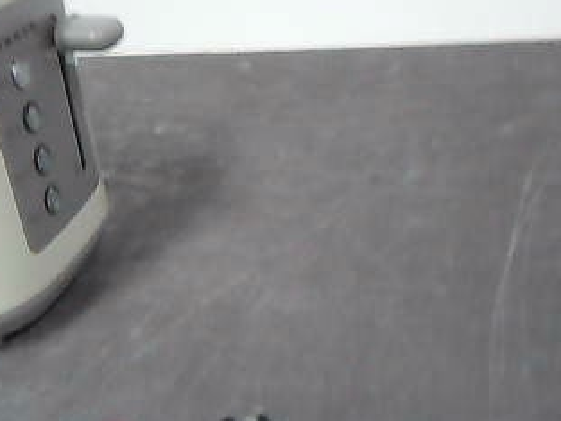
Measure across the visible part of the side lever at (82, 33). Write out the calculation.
Physical size ≈ 3.1 cm
Edges: (54, 33), (122, 33)
Size in pixels = 122 - 54 = 68 px
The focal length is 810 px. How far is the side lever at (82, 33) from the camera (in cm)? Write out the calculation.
Depth = focal length × physical size / size in pixels = 810 × 3.1 / 68 = 36.9 cm
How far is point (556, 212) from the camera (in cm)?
45.6
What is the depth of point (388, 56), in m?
0.71
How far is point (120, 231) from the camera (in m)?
0.49
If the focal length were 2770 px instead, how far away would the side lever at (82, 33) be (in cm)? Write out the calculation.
Depth = focal length × physical size / size in pixels = 2770 × 3.1 / 68 = 126.3 cm
